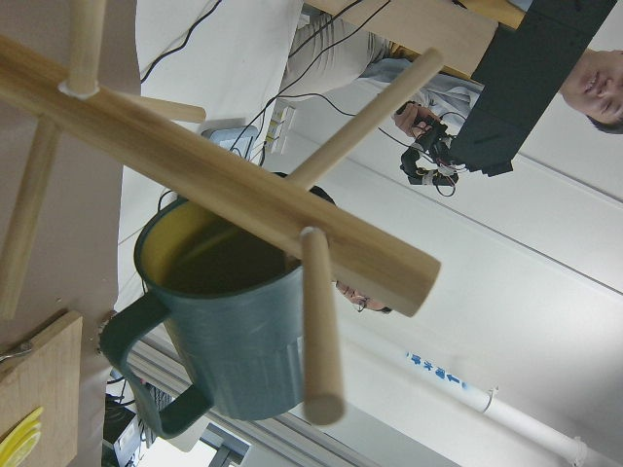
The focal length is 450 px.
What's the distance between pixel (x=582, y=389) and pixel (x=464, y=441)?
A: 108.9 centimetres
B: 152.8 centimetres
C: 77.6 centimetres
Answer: C: 77.6 centimetres
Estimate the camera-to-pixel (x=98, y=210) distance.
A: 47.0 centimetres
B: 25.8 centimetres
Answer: A: 47.0 centimetres
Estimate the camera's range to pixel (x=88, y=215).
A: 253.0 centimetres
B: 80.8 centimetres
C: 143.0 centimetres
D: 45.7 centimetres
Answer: D: 45.7 centimetres
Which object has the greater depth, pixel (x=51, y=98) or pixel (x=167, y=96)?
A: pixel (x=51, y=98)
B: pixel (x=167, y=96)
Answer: B: pixel (x=167, y=96)
